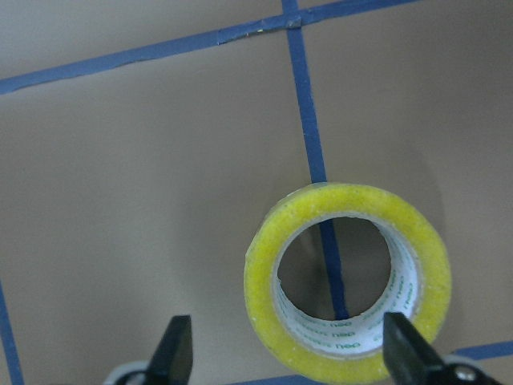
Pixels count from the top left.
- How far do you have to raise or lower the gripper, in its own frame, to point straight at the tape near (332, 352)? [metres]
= down by 0.038
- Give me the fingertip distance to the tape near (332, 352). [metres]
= 0.067
